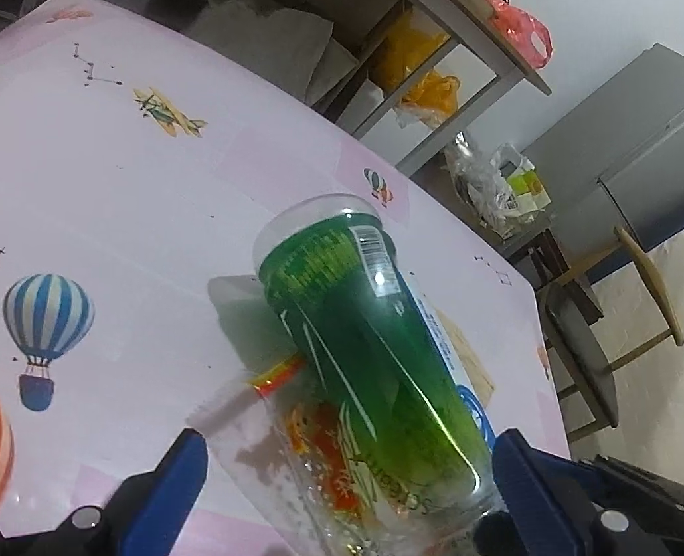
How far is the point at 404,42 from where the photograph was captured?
4.838 feet

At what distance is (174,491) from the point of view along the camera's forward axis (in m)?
0.09

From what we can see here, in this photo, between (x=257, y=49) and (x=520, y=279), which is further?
(x=257, y=49)

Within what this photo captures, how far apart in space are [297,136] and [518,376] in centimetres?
33.7

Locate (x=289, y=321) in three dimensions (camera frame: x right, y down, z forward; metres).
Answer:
(-0.025, 0.020, 0.189)

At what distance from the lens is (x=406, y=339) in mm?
173

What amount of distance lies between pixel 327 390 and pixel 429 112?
1.65m

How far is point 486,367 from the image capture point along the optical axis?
358mm

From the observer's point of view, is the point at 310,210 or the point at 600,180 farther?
the point at 600,180

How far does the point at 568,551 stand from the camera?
0.06 m

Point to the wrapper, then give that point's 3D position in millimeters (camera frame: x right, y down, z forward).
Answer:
(318, 467), at (-11, 84, 167)

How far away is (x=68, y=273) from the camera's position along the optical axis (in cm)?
15.8

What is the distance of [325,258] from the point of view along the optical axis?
18.0 cm

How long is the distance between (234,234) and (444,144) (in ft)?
2.18

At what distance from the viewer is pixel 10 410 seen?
0.11 meters

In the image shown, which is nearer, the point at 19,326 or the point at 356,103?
the point at 19,326

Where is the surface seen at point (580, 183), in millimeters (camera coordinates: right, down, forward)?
(1087, -466, 1622)

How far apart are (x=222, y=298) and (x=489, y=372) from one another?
0.26 m
